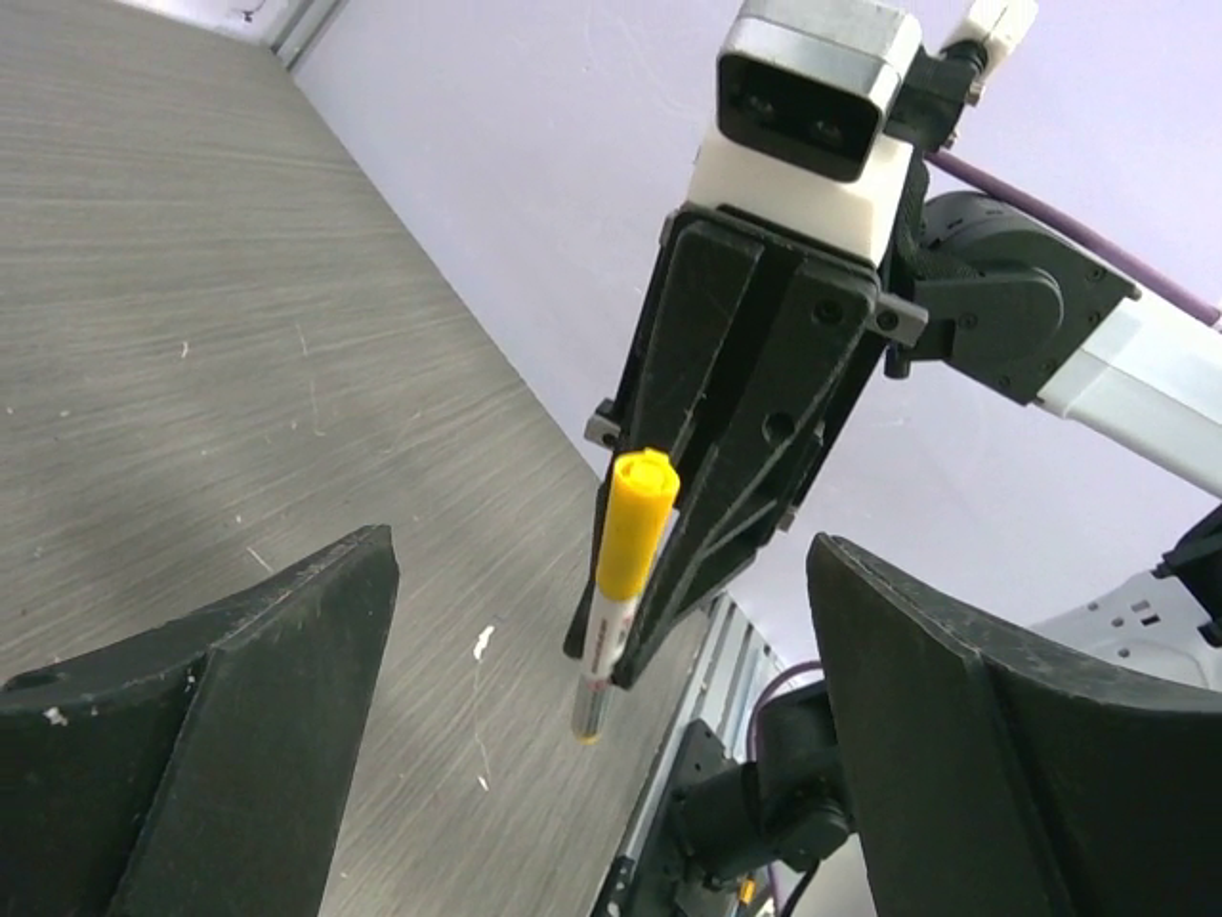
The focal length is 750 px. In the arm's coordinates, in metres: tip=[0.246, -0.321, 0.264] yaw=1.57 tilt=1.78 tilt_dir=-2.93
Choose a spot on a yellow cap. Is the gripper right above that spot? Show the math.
Yellow cap: at (642, 495)
Where the gripper would land: (600, 546)
Gap right in the image ≈ -0.007 m (as if seen from straight overhead; perspective puts the point's pixel right of the landing spot)
Gap up in the image ≈ -0.006 m (as if seen from straight overhead; perspective puts the point's pixel above the landing spot)
Image right, in the arm's axes = (cos(yaw), sin(yaw)) = (cos(1.57), sin(1.57)) = (0.001, 1.000)
Image up, in the arm's axes = (-sin(yaw), cos(yaw)) = (-1.000, 0.001)
Move = gap right × image right + gap up × image up = -0.007 × (0.001, 1.000) + (-0.006) × (-1.000, 0.001) = (0.006, -0.007) m
Goal = tip + move = (0.246, -0.321) + (0.006, -0.007) = (0.252, -0.328) m
Length of the move = √(0.006² + (-0.007)²) = 0.009 m
Lined up (within 0.02 m)? 0.009 < 0.02, so yes
